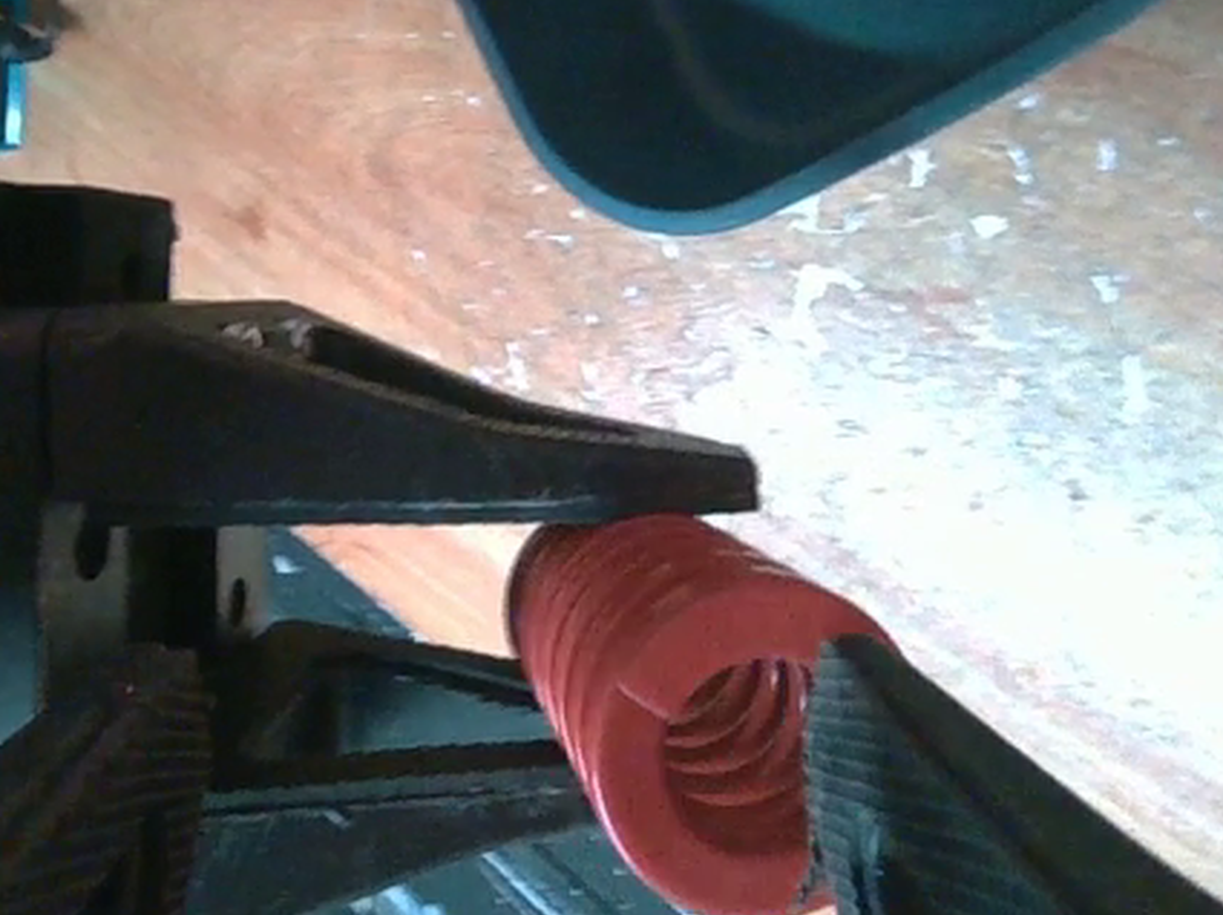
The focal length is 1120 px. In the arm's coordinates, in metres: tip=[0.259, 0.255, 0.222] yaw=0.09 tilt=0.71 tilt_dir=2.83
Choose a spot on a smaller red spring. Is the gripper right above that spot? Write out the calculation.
Smaller red spring: at (666, 643)
Spot straight below the gripper: (566, 653)
Error right in the picture: about 0.013 m
Error up in the picture: about 0.006 m
Picture right, in the arm's axes = (cos(yaw), sin(yaw)) = (cos(0.09), sin(0.09)) = (0.996, 0.090)
Picture up, in the arm's axes = (-sin(yaw), cos(yaw)) = (-0.090, 0.996)
Move = error right * picture right + error up * picture up = 0.013 * (0.996, 0.090) + 0.006 * (-0.090, 0.996) = (0.012, 0.007) m
Goal = tip + move = (0.259, 0.255) + (0.012, 0.007) = (0.271, 0.262) m
Length of the move = sqrt(0.012^2 + 0.007^2) = 0.014 m
Lined up (within 0.02 m)? 0.014 < 0.02, so yes
